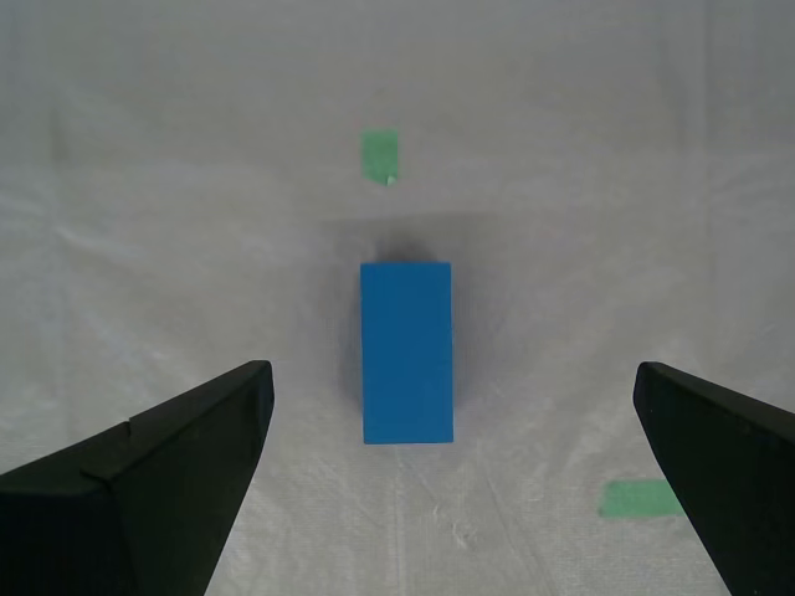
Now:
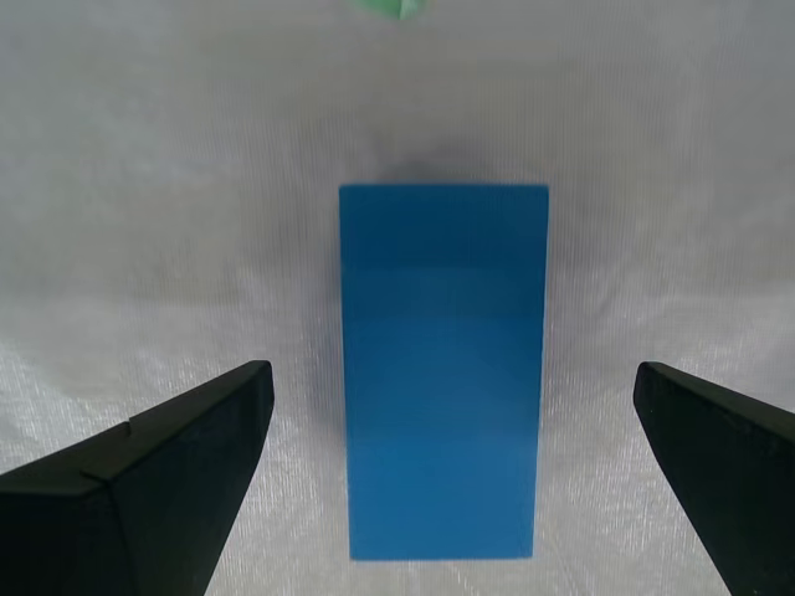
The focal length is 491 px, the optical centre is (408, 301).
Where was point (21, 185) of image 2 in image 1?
[193, 266]
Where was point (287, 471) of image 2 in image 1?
[325, 419]
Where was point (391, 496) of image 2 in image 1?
[385, 407]
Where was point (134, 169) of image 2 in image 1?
[252, 257]
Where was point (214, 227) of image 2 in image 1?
[292, 287]
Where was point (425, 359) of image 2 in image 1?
[399, 340]
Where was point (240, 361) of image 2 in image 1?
[302, 359]
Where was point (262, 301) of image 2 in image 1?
[316, 325]
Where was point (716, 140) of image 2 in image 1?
[548, 240]
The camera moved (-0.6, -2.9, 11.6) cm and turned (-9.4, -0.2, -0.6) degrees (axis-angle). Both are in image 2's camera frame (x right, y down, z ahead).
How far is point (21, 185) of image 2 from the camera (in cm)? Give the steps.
Same point in image 1: (193, 266)
Lens distortion: small
Corrected for the turn = (193, 266) rotated by (9.4, 0.2, 0.6) degrees = (190, 181)
Disparity in x = 190 − 21 = 169 px
Pixels from centre = 190 − 408 = -218 px
Depth = (focal length × move right − pixels from centre × move ahead) / disparity = (491 × (-0.6) − (-218) × 11.6) / 169 = (-294.6 − (-2528.8)) / 169 = 2234.2 / 169 = 13.2 cm
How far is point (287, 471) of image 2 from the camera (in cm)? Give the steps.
Same point in image 1: (325, 419)
Lens distortion: small
Corrected for the turn = (325, 419) rotated by (9.4, 0.2, 0.6) degrees = (328, 335)
Disparity in y = 335 − 471 = -136 px
Pixels from centre = 335 − 301 = 34 px
Depth = (focal length × move down − pixels from centre × move ahead) / disparity = (491 × (-2.9) − 34 × 11.6) / (-136) = (-1423.9 − 394.4) / (-136) = -1818.3 / (-136) = 13.4 cm
